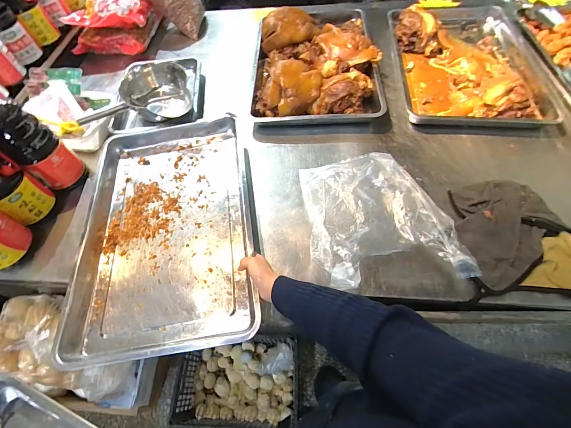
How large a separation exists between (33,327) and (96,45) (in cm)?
102.0

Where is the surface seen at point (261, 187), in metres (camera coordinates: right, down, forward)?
(-0.065, -0.069, 0.743)

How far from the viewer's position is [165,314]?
58.4 cm

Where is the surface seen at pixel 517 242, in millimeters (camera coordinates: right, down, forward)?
(496, 60, 645)

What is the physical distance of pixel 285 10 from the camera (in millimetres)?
987

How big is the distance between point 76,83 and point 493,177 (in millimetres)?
1204

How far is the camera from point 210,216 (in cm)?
69.1

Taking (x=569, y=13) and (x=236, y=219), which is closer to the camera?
(x=236, y=219)

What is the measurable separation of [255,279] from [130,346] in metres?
0.29

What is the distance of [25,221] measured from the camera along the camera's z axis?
0.66m

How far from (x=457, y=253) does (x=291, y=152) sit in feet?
1.52

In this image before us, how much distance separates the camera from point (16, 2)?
834 millimetres

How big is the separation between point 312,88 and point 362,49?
8.34 inches

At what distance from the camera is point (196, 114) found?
2.696ft

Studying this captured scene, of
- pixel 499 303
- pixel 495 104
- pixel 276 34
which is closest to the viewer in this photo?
pixel 499 303

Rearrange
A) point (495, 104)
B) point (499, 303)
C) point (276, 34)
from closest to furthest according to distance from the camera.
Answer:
1. point (499, 303)
2. point (495, 104)
3. point (276, 34)

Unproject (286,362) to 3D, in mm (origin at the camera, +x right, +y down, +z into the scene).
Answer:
(0, 602, 1185)

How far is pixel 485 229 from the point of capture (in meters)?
0.66

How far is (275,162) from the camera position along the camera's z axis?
2.543 feet

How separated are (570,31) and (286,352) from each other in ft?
4.95

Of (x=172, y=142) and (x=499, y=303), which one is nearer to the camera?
(x=499, y=303)

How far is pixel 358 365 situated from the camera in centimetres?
37.1
